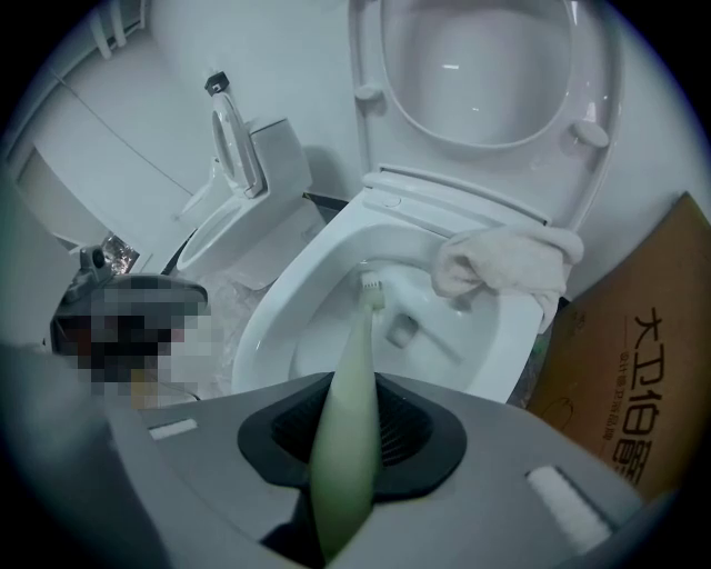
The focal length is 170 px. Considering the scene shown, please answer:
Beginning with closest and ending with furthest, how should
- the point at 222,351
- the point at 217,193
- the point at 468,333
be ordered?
the point at 468,333
the point at 222,351
the point at 217,193

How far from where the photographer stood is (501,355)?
141mm

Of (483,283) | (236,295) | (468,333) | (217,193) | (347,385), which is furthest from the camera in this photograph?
(217,193)

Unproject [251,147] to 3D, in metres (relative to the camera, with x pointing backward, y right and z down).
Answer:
(-0.430, -0.362, -0.492)

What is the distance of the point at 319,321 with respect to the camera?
1.081ft

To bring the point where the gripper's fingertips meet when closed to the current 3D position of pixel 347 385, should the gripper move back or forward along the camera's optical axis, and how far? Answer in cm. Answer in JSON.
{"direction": "back", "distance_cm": 2.4}

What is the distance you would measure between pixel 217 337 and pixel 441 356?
107.2cm

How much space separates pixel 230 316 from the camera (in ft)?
2.696

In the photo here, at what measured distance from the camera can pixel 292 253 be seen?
852mm

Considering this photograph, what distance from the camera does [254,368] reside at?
202mm

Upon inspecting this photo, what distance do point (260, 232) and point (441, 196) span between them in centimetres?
70.6

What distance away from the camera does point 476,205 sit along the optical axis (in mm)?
207

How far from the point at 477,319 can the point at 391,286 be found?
0.205 meters

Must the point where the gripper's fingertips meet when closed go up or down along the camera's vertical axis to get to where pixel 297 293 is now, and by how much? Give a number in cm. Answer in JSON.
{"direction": "up", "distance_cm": 4.4}

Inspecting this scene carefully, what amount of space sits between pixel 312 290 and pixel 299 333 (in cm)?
8.1

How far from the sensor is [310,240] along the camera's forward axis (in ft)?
2.929

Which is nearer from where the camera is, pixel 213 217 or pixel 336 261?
pixel 336 261

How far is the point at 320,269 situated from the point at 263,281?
2.304 feet

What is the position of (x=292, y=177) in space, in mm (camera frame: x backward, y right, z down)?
(-589, -254, -450)

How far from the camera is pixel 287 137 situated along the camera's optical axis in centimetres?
47.9

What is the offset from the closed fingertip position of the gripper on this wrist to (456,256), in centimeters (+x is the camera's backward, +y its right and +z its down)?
(-6.9, 12.3, -9.0)

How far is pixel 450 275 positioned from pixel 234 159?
2.494 feet

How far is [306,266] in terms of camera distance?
0.268m

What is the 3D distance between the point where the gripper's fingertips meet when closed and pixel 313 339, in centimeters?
23.7

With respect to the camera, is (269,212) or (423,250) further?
(269,212)

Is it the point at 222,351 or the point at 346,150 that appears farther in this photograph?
the point at 222,351

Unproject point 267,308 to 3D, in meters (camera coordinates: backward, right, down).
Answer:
(-0.243, -0.137, 0.032)
